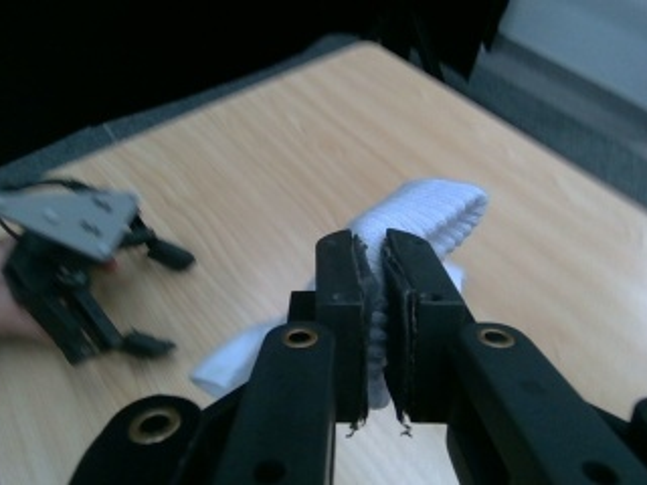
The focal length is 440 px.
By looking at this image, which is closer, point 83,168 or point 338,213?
point 338,213

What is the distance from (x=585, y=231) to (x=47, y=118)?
3.808 feet

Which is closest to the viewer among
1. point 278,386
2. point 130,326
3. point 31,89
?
point 278,386

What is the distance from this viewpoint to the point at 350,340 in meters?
0.078

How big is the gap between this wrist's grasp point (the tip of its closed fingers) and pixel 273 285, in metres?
0.303

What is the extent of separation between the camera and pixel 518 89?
1567mm

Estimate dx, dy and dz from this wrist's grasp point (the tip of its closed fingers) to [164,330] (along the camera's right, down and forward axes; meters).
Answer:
(-0.148, 0.070, 0.270)

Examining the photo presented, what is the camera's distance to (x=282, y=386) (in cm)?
6.1

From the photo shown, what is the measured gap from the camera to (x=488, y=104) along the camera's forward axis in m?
1.524

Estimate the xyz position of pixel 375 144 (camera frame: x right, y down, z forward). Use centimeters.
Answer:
(6.2, -11.8, 52.6)

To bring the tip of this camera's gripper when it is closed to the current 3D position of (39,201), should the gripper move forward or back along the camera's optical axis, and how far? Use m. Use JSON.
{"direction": "forward", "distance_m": 0.176}

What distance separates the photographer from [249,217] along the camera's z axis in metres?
0.459

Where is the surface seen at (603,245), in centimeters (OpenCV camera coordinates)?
(28.1, 0.3, 43.4)

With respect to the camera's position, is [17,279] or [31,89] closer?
[17,279]

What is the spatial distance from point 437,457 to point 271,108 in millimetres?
443

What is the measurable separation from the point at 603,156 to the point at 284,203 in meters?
1.301

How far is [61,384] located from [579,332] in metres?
0.435

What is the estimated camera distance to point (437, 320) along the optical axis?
0.075 m

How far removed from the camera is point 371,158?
0.511 metres

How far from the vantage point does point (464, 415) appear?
7.2 cm

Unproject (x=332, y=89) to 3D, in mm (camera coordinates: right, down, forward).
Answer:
(13, -206, 592)

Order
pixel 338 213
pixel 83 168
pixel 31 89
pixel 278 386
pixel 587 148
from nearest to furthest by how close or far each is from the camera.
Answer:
pixel 278 386, pixel 338 213, pixel 83 168, pixel 31 89, pixel 587 148

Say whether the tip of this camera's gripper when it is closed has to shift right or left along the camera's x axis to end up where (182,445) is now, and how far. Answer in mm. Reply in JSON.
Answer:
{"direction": "left", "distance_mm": 28}

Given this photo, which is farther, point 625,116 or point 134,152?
point 625,116

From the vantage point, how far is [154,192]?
481 millimetres

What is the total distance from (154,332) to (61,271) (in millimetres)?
95

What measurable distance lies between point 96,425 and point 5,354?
111mm
